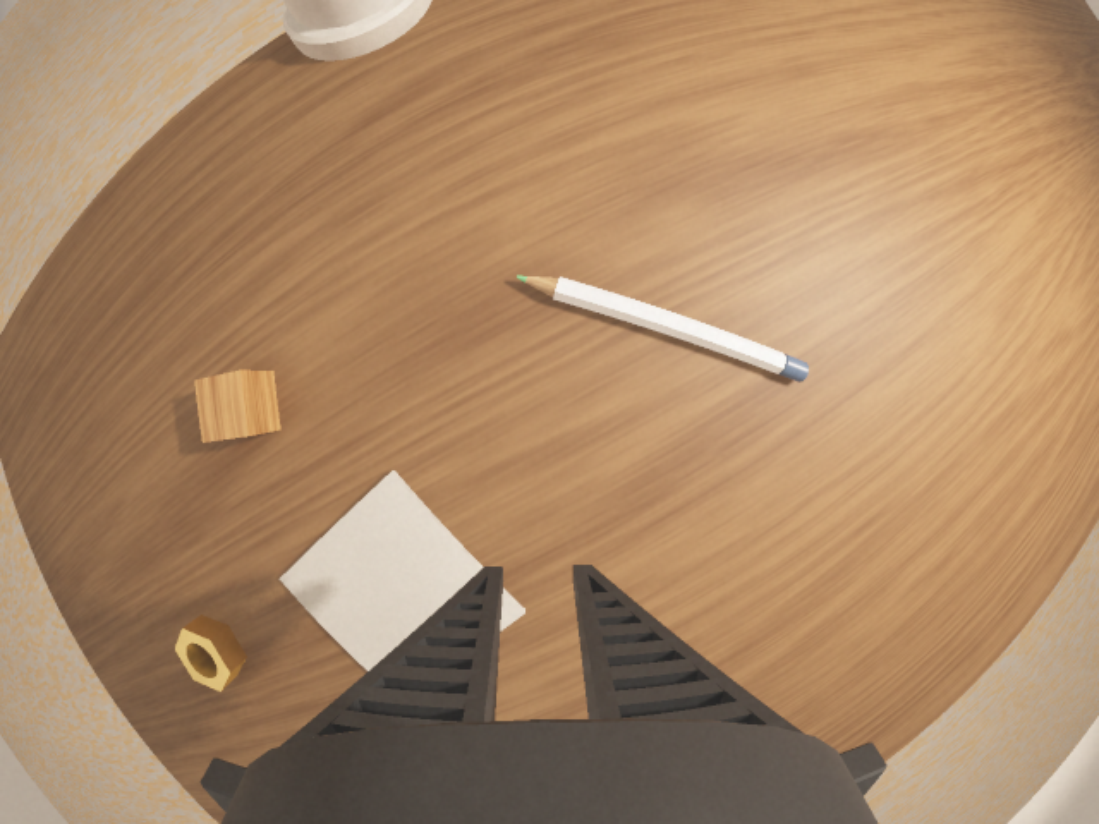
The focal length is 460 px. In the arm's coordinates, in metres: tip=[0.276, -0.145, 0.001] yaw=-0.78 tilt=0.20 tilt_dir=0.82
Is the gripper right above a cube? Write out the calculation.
Cube: at (237, 405)
Going straight down, the gripper lands at: (537, 490)
Offset right in the image ≈ -0.131 m
Offset up in the image ≈ 0.042 m
Image right, in the arm's axes = (cos(yaw), sin(yaw)) = (cos(-0.78), sin(-0.78)) = (0.711, -0.703)
Image up, in the arm's axes = (-sin(yaw), cos(yaw)) = (0.703, 0.711)
Move = offset right × image right + offset up × image up = -0.131 × (0.711, -0.703) + 0.042 × (0.703, 0.711) = (-0.064, 0.122) m
New position = tip + move = (0.276, -0.145) + (-0.064, 0.122) = (0.212, -0.023) m
Distance to move = √((-0.064)² + 0.122²) = 0.138 m
Lined up (within 0.02 m)? 0.138 ≥ 0.02, so no
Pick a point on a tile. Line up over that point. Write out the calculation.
Tile: at (383, 572)
Going straight down, the gripper lands at: (537, 490)
Offset right in the image ≈ -0.074 m
Offset up in the image ≈ -0.040 m
Image right, in the arm's axes = (cos(yaw), sin(yaw)) = (cos(-0.78), sin(-0.78)) = (0.711, -0.703)
Image up, in the arm's axes = (-sin(yaw), cos(yaw)) = (0.703, 0.711)
Move = offset right × image right + offset up × image up = -0.074 × (0.711, -0.703) + (-0.040) × (0.703, 0.711) = (-0.081, 0.024) m
New position = tip + move = (0.276, -0.145) + (-0.081, 0.024) = (0.195, -0.121) m
Distance to move = √((-0.081)² + 0.024²) = 0.084 m
Lined up already (within 0.02 m)? 0.084 ≥ 0.02, so no
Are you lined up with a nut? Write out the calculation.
Nut: at (220, 648)
Going straight down, the gripper lands at: (537, 490)
Offset right in the image ≈ -0.181 m
Offset up in the image ≈ -0.094 m
Image right, in the arm's axes = (cos(yaw), sin(yaw)) = (cos(-0.78), sin(-0.78)) = (0.711, -0.703)
Image up, in the arm's axes = (-sin(yaw), cos(yaw)) = (0.703, 0.711)
Move = offset right × image right + offset up × image up = -0.181 × (0.711, -0.703) + (-0.094) × (0.703, 0.711) = (-0.195, 0.060) m
New position = tip + move = (0.276, -0.145) + (-0.195, 0.060) = (0.081, -0.085) m
Distance to move = √((-0.195)² + 0.060²) = 0.204 m
Lined up (within 0.02 m)? 0.204 ≥ 0.02, so no
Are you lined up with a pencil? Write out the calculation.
Pencil: at (670, 325)
Going straight down, the gripper lands at: (537, 490)
Offset right in the image ≈ 0.058 m
Offset up in the image ≈ 0.073 m
Image right, in the arm's axes = (cos(yaw), sin(yaw)) = (cos(-0.78), sin(-0.78)) = (0.711, -0.703)
Image up, in the arm's axes = (-sin(yaw), cos(yaw)) = (0.703, 0.711)
Move = offset right × image right + offset up × image up = 0.058 × (0.711, -0.703) + 0.073 × (0.703, 0.711) = (0.093, 0.011) m
New position = tip + move = (0.276, -0.145) + (0.093, 0.011) = (0.369, -0.134) m
Distance to move = √(0.093² + 0.011²) = 0.094 m
Lined up (within 0.02 m)? 0.094 ≥ 0.02, so no
